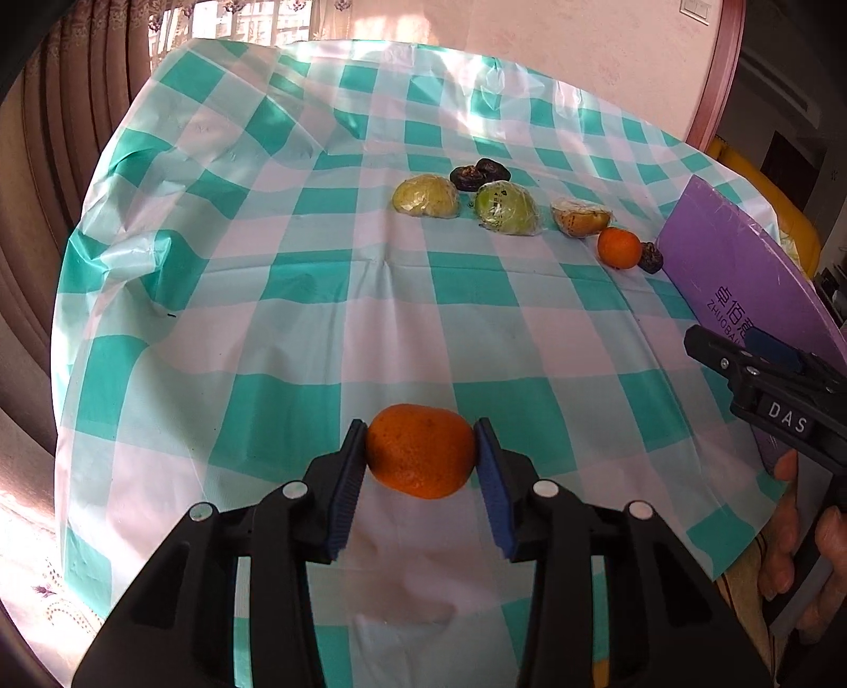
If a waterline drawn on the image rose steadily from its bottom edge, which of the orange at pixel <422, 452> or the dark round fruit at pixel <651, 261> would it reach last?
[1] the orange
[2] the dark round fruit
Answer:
[2] the dark round fruit
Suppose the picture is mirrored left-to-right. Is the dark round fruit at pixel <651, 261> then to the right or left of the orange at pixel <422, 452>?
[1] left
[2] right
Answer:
[1] left
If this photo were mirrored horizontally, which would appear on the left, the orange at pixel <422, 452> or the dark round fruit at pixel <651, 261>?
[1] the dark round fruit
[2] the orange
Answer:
[1] the dark round fruit
